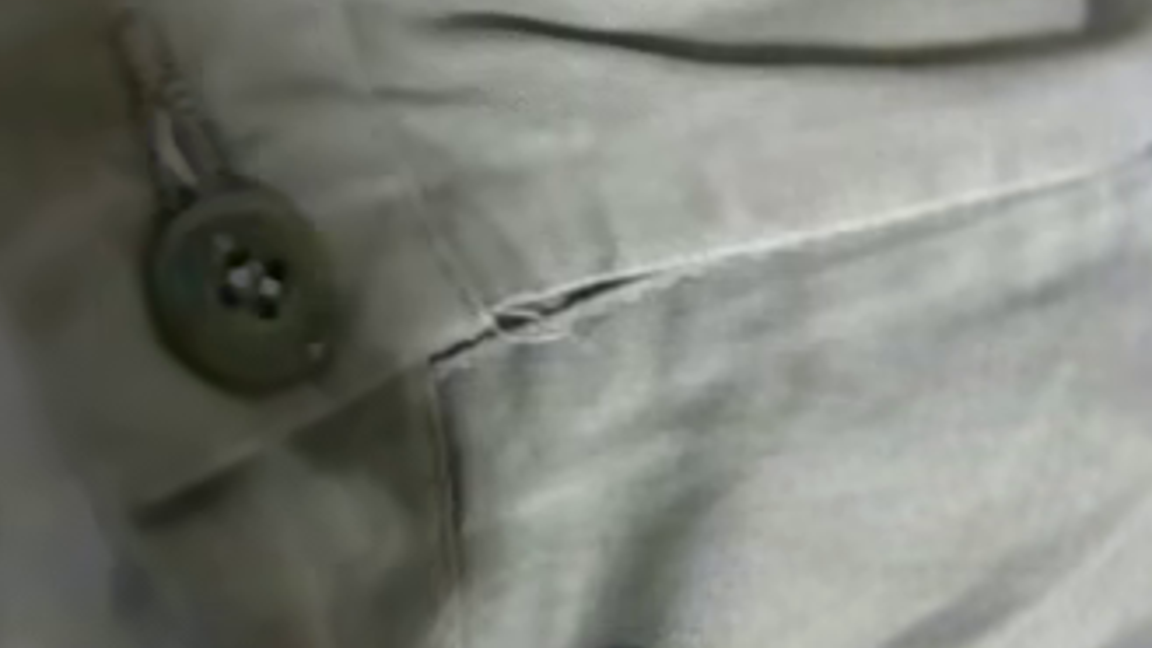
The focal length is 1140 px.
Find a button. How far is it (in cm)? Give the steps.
Pixel: (243, 306)
Edge pixels: (241, 187), (241, 390)
Size in pixels = 390 - 187 = 203 px
True size: about 1.6 cm
Distance from the camera = focal length * true size / size in pixels = 1140 * 1.6 / 203 = 9.0 cm
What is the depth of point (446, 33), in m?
0.10
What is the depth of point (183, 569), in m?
0.09
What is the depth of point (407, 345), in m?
0.10
